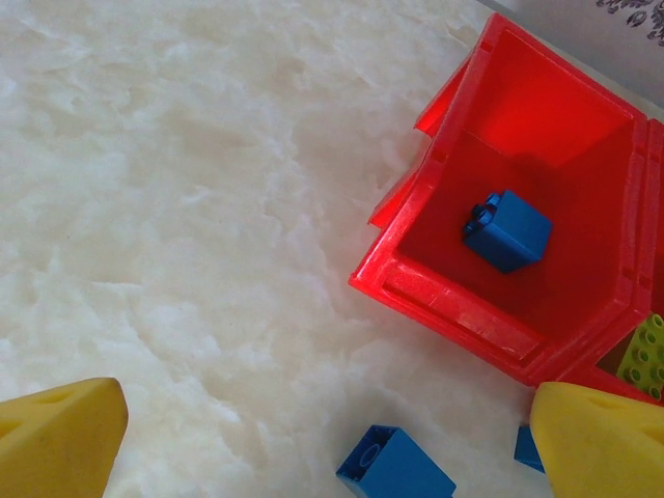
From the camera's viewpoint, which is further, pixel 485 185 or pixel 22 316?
pixel 485 185

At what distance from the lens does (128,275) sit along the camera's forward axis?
0.207m

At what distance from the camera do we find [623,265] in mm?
203

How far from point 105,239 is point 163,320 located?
0.052 meters

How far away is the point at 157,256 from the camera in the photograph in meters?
0.214

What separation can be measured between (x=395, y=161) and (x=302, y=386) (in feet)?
0.534

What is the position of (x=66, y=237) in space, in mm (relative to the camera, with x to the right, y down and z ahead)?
(-130, -8, 204)

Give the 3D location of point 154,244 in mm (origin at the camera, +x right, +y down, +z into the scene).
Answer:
(-91, -4, 216)

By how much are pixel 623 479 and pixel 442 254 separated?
0.203 meters

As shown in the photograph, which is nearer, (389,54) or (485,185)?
(485,185)

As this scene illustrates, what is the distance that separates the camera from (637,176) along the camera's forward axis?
0.758 feet

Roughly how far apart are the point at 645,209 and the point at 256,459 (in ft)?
0.801

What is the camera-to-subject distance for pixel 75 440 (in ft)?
0.253

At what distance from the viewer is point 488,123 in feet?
0.962

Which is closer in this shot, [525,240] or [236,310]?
[236,310]

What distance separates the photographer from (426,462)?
187 millimetres

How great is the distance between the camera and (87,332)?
7.59 inches

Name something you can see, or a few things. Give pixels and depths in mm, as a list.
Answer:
- blue brick (506, 230): 247 mm
- blue block (394, 467): 182 mm
